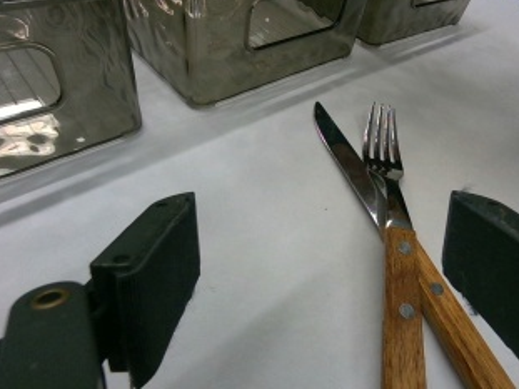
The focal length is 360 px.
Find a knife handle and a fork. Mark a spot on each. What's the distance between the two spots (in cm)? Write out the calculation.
Knife handle: pixel (403, 343), depth ≈ 13.3 cm
Fork: pixel (418, 293), depth ≈ 14.6 cm
Gap in the image plane ≈ 1.8 cm
Depth gap = 14.6 - 13.3 = 1.3 cm
Total distance = √(gap in the image plane² + depth gap²) = √(1.8² + 1.3²) = 2.2 cm
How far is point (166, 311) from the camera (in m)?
0.074
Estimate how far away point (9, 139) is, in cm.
15.4
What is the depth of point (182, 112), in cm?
21.9
